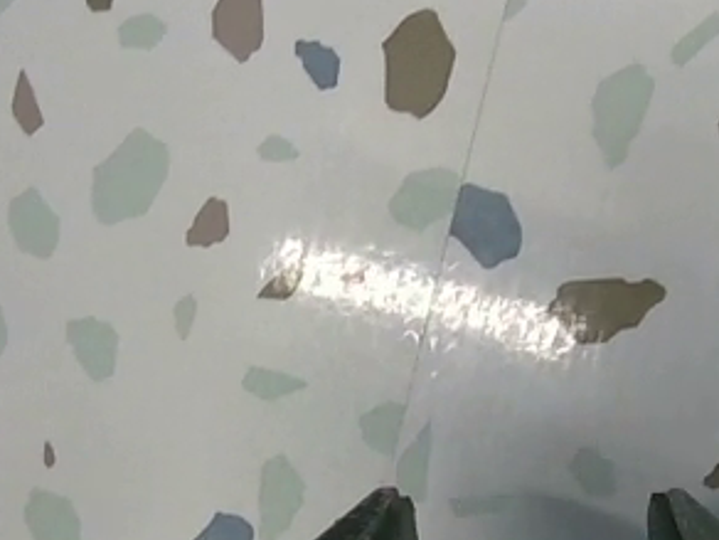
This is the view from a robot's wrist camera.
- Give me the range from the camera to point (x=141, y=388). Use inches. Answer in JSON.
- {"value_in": 8.0}
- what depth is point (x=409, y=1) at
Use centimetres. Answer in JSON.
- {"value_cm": 18.4}
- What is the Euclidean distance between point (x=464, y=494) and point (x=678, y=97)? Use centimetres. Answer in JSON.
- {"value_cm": 7.7}
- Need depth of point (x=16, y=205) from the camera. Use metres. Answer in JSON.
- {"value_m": 0.224}
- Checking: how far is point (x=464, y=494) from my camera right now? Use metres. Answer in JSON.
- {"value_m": 0.168}
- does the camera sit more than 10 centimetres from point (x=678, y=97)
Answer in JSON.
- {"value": true}
